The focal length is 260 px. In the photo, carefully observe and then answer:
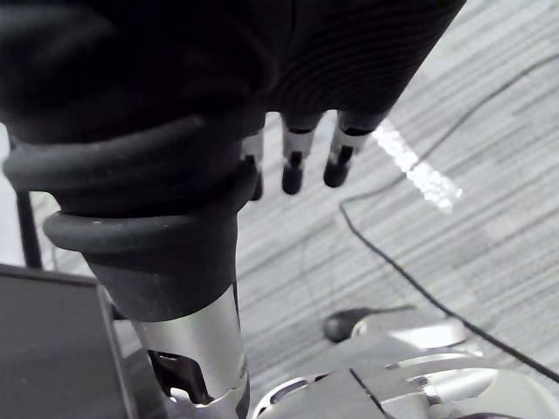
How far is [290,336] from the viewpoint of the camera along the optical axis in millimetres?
563

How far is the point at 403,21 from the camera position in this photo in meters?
0.060

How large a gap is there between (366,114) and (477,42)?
0.757 metres

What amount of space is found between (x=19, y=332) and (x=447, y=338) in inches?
19.35

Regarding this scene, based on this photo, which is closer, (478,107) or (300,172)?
(300,172)

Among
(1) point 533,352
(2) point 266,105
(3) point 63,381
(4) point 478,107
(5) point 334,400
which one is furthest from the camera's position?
(4) point 478,107

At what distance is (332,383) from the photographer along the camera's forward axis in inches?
6.98

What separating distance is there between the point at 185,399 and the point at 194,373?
1.00 inches

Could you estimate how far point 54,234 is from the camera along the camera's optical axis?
61 millimetres

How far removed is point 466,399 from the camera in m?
0.157

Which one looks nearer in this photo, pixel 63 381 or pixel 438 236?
pixel 63 381

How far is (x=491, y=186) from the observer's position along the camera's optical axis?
0.517m

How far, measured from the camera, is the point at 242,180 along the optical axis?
0.230 feet

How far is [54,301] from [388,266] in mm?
568

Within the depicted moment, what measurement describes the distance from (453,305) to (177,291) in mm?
562

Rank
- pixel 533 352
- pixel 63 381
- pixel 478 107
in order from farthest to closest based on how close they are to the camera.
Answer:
pixel 478 107, pixel 533 352, pixel 63 381

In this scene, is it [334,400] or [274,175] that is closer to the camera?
[334,400]

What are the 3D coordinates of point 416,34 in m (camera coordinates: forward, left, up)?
(0.063, -0.034, 0.045)

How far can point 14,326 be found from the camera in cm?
30.6

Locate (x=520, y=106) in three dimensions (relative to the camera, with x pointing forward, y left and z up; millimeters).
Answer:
(534, -503, 239)

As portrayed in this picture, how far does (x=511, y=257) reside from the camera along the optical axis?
1.571 feet

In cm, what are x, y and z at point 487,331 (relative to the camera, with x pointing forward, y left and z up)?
(46.3, -37.4, -19.2)

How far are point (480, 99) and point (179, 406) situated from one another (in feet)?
2.428
